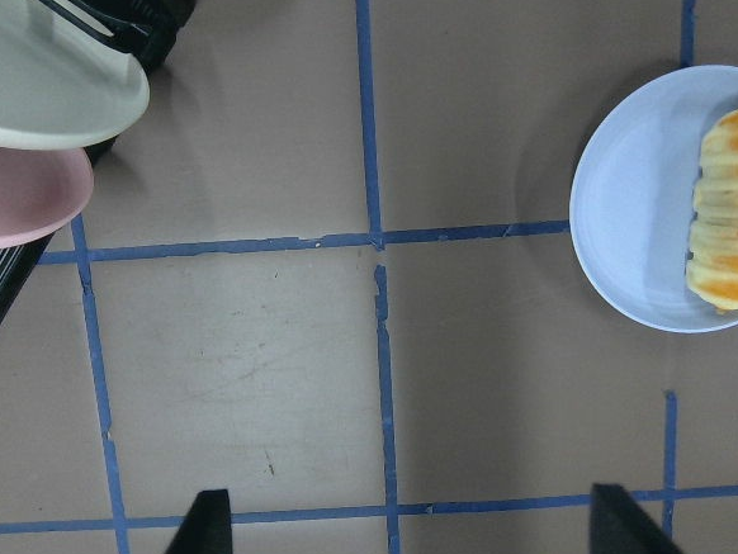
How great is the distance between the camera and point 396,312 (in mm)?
493

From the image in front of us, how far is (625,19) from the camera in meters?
0.44

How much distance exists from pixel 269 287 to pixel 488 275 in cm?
18.0

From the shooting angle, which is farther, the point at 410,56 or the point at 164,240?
the point at 164,240

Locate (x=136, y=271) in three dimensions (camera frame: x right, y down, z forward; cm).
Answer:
(-19.1, -0.4, 48.7)

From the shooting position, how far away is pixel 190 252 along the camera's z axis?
483 millimetres

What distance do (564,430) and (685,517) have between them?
0.467 feet

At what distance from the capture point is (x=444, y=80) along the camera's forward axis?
455 millimetres

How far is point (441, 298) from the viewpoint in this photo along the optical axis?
1.610 feet

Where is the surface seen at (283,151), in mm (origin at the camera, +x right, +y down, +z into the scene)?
(-67, -98, 467)

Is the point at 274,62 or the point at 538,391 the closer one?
the point at 274,62

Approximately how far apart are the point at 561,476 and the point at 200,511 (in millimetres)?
464

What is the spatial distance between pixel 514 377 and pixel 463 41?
273mm

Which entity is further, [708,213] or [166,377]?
[166,377]

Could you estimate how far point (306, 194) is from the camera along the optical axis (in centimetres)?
47.3

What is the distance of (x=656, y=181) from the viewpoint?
1.526 feet

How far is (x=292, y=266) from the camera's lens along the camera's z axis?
48.6 cm
